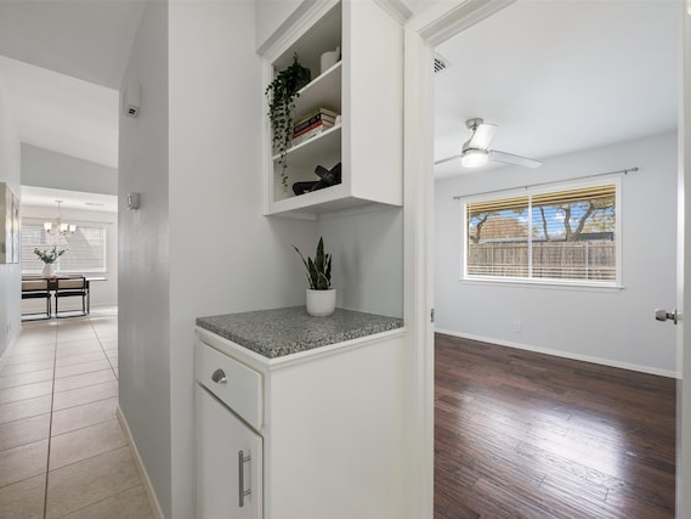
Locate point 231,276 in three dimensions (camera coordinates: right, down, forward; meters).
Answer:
(-0.50, 0.08, 1.42)

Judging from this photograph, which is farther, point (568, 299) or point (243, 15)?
point (568, 299)

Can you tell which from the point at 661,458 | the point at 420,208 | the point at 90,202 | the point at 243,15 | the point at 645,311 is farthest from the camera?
the point at 90,202

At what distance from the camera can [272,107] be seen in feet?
4.73

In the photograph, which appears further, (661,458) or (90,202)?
(90,202)

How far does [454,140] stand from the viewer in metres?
3.36

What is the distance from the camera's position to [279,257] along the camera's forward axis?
1.59m

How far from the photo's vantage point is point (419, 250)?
1236 mm

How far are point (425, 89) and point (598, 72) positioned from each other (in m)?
1.69

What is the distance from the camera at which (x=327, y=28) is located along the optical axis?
52.5 inches

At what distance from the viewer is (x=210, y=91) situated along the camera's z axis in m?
1.38

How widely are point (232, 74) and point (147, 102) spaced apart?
0.47 metres

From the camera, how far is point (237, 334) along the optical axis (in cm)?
106

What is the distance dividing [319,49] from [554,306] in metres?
3.82

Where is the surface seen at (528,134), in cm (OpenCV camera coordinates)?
(183, -125, 316)

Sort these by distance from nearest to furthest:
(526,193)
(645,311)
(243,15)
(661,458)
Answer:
(243,15)
(661,458)
(645,311)
(526,193)

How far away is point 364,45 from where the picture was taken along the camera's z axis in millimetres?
1149

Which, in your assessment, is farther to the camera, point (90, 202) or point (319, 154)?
point (90, 202)

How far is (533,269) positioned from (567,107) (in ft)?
6.74

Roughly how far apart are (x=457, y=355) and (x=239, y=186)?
3.31 meters

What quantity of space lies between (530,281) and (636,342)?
1.17 meters

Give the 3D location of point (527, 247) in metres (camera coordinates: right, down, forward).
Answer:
(2.35, -0.16, 4.07)

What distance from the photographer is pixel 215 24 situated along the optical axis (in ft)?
4.59
